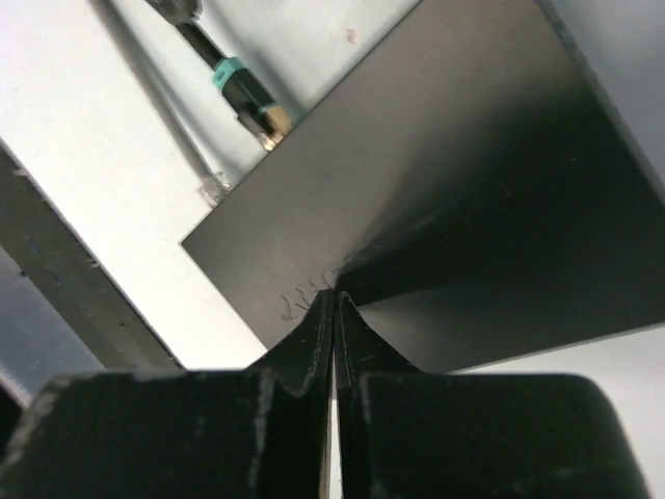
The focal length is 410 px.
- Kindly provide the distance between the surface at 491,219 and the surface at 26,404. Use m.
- A straight line from the surface at 491,219 to the surface at 26,404 would be 0.772 m long.
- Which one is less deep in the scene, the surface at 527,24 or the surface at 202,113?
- Of the surface at 527,24 and the surface at 202,113, the camera is closer to the surface at 527,24.
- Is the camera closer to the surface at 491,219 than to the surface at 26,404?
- Yes.
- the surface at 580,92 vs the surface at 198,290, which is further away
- Comparing the surface at 198,290 and the surface at 580,92, the more distant object is the surface at 198,290.
